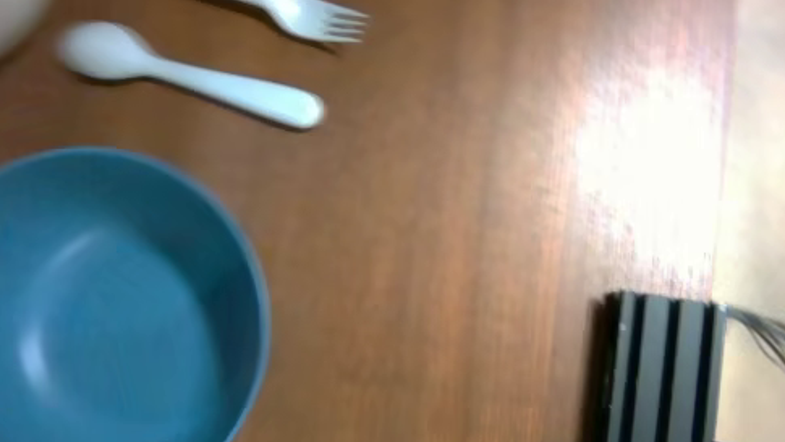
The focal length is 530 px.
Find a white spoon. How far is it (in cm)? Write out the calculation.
Pixel: (106, 51)
Edge pixels: (62, 40), (322, 104)
Apparent size = √((322 − 62)² + (104 − 40)²) = 268 px
True size ≈ 15.8 cm
Distance = focal length × true size ÷ apparent size = 530 × 15.8 ÷ 268 = 31.2 cm
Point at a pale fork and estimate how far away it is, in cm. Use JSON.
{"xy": [318, 20], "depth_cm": 31.1}
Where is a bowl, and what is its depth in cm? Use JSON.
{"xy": [91, 295], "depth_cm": 29.6}
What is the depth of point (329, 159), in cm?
31.0
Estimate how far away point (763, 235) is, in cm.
31.6
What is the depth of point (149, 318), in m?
0.30
